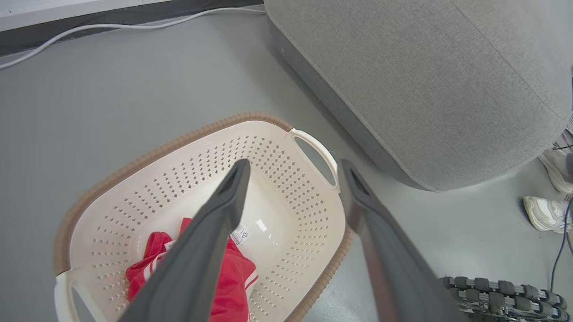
Q1. Which is the closer of the two, the spot at pixel [137, 279] or the spot at pixel [406, 89]?
A1. The spot at pixel [137, 279]

Q2. Depth check: which is nearer the camera, the spot at pixel [375, 79] or the spot at pixel [93, 211]?
A2. The spot at pixel [93, 211]

Q3. Check which of the spot at pixel [379, 44] and the spot at pixel [151, 103] is farther from the camera.
A3. The spot at pixel [151, 103]

Q4. distance from camera to the spot at pixel [64, 18]? A rough figure will do. Write numbers in words.
A4. Thirteen inches

Q5. Estimate the distance that separates the spot at pixel [406, 89] and the spot at pixel [64, 18]. A rough figure will do. Write numbers in words.
A5. Twenty-one inches

